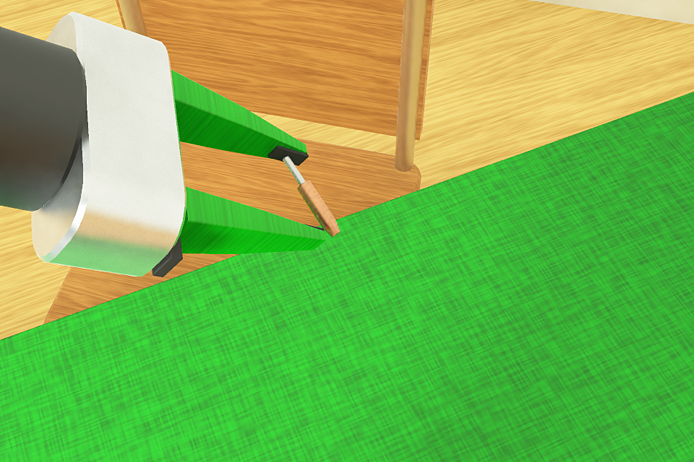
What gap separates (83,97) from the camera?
35.1 centimetres

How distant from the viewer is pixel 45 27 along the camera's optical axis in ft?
7.044

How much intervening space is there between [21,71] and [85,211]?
0.194ft

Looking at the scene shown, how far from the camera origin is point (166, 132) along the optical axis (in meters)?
0.381

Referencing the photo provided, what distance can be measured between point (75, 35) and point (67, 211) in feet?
0.271

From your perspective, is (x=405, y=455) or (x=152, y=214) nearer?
(x=152, y=214)

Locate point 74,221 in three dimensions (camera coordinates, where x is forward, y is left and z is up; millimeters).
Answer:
(343, 108, 4)

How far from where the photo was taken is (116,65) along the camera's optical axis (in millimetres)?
382

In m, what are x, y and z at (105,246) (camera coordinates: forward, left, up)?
(0.356, 0.099, -0.006)

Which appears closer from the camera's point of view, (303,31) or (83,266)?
(83,266)

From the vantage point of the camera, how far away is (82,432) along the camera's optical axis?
0.616 m

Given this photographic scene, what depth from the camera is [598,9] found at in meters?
2.166

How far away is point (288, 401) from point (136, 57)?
0.315 m

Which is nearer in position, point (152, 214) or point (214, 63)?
point (152, 214)

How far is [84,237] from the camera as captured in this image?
0.348 meters

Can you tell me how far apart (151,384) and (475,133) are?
1407mm

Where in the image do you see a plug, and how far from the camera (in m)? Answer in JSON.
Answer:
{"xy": [313, 200], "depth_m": 0.462}

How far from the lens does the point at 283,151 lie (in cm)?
46.5
